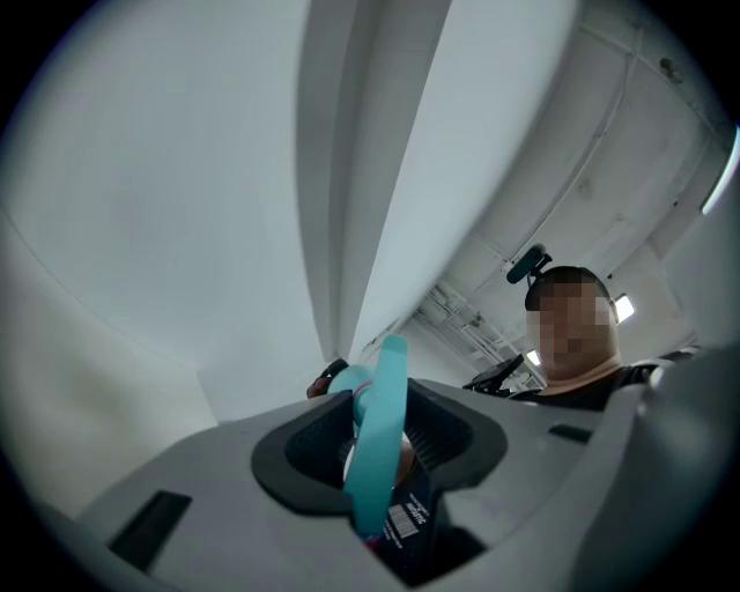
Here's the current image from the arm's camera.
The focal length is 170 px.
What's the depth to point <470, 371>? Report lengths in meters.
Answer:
Close to 2.654 meters.
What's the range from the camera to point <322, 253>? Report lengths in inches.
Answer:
Roughly 22.9 inches.
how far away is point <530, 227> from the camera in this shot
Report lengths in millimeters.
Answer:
Roughly 1245 millimeters.
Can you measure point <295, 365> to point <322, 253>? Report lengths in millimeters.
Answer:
935 millimeters or so.
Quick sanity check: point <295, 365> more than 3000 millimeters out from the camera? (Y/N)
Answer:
N
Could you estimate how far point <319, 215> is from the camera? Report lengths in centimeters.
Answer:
Looks like 46.1 centimeters.
